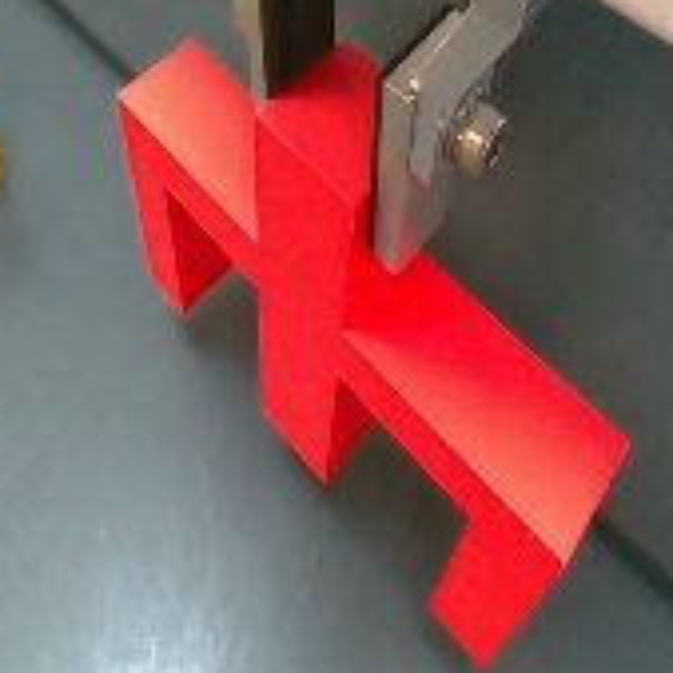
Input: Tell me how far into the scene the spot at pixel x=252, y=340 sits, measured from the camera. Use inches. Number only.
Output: 10.3
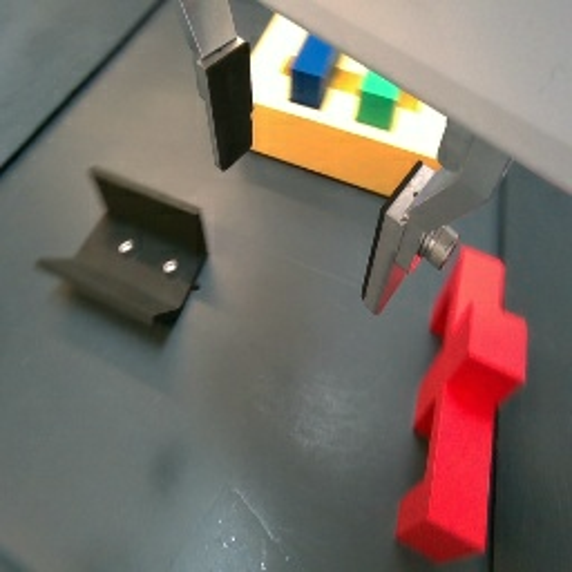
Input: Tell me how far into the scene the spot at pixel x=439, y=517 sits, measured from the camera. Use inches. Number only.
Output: 7.4
